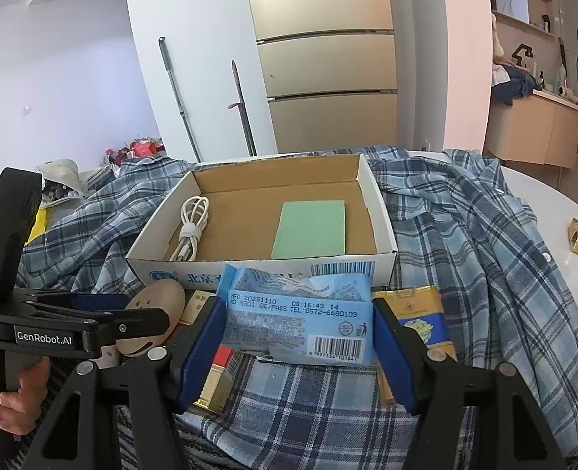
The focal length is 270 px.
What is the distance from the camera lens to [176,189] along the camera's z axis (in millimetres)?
320

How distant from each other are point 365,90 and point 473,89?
0.524 m

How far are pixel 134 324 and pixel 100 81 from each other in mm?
3354

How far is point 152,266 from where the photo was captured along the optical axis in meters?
0.216

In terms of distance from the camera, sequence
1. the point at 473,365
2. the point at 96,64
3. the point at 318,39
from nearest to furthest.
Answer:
the point at 473,365
the point at 318,39
the point at 96,64

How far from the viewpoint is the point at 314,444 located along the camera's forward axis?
0.126 m

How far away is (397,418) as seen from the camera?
12.9 cm

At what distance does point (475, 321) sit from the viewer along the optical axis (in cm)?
15.8

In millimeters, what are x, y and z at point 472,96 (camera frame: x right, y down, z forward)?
(812, -615, 850)

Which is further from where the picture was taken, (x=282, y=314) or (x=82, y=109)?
(x=82, y=109)

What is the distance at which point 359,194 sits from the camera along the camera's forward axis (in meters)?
0.318

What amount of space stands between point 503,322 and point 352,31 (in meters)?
1.011

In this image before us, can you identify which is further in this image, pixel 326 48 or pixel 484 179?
pixel 326 48

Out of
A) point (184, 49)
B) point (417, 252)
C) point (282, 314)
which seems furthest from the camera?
point (184, 49)

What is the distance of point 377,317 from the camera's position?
0.324 feet

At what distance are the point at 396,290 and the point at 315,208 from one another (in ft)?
0.417

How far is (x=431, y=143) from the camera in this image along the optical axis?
1.186m

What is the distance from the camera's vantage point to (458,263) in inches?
8.36

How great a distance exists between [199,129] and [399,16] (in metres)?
1.433

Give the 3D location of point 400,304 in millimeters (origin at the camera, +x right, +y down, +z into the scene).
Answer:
(82, 51, 178)

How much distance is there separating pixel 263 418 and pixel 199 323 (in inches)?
4.00

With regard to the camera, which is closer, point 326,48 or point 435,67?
point 326,48

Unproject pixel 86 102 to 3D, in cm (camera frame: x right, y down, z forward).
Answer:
(-221.4, -143.0, 198.2)
